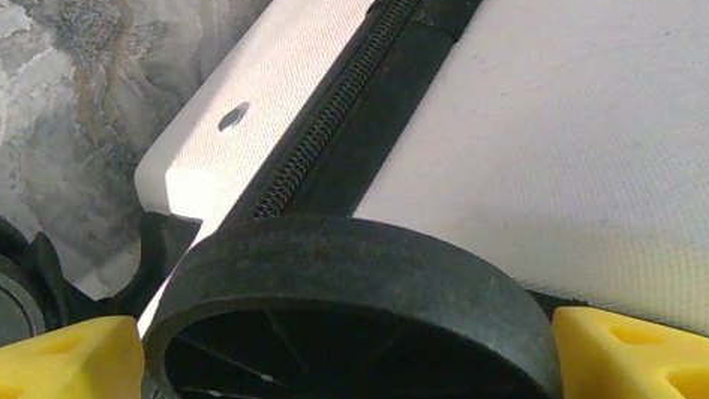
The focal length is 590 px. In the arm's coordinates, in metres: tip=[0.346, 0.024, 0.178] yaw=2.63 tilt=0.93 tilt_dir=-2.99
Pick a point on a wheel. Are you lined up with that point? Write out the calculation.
Wheel: pixel (351, 317)
Going straight down, the gripper lands at: (336, 343)
Offset right in the image ~ -0.015 m, ignoring height (the point only appears right of the landing spot because of the viewpoint)
Offset up in the image ~ 0.010 m
Image right, in the arm's axes = (cos(yaw), sin(yaw)) = (cos(2.63), sin(2.63)) = (-0.872, 0.490)
Image up, in the arm's axes = (-sin(yaw), cos(yaw)) = (-0.490, -0.872)
Move = offset right * image right + offset up * image up = -0.015 * (-0.872, 0.490) + 0.010 * (-0.490, -0.872) = (0.008, -0.016) m
Target = tip + move = (0.346, 0.024) + (0.008, -0.016) = (0.354, 0.008) m
Distance to move = sqrt(0.008**2 + (-0.016)**2) = 0.018 m
Lined up (within 0.02 m)? 0.018 < 0.02, so yes
